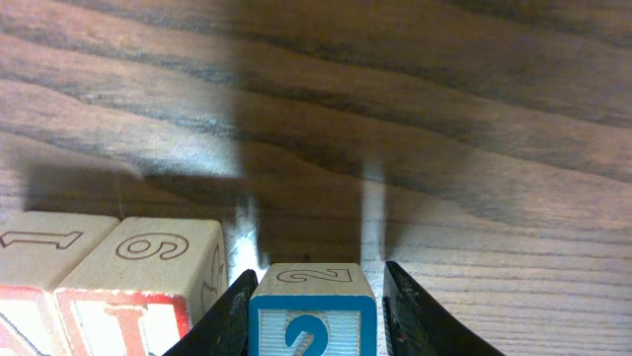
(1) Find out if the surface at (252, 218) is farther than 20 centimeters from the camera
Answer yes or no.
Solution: No
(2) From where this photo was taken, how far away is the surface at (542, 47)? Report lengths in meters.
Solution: 0.078 meters
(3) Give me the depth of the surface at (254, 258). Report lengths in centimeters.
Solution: 10.3 centimeters
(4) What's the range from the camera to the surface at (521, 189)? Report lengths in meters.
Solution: 0.093 meters
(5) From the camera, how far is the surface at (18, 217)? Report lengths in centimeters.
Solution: 9.3 centimeters
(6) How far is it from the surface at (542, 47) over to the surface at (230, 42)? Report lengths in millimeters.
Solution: 76 millimeters
